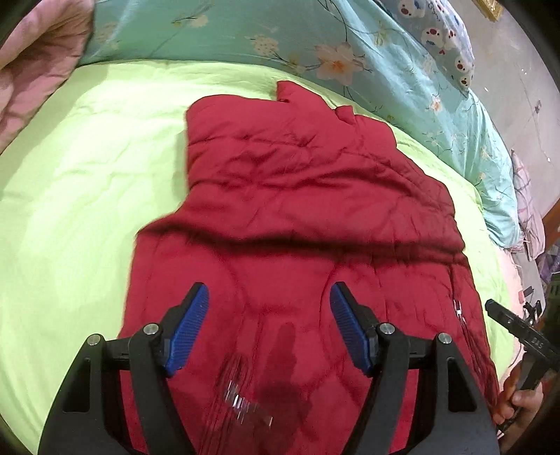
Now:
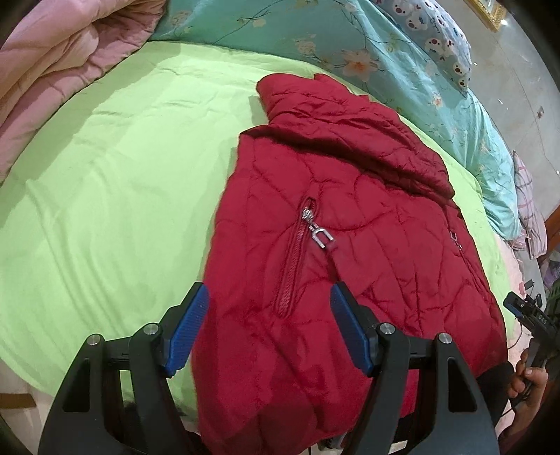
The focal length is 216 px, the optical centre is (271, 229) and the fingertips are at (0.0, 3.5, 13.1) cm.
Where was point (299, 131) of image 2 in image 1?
[221, 226]
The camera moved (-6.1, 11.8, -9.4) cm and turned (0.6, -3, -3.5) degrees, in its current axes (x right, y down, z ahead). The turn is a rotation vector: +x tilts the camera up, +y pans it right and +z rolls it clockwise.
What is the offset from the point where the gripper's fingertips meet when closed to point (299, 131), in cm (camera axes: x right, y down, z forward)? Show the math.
In image 1: (221, 226)
Lens distortion: too large to triangulate
Estimated depth ~ 24.6 cm
Right of the camera ~ 3.5 cm
Down from the camera ~ -12.1 cm
Offset = (right, down, depth) - fingertips = (3.5, -12.1, 24.6) - (0.0, 3.5, 13.1) = (3.5, -15.6, 11.5) cm
Between the fingers? no
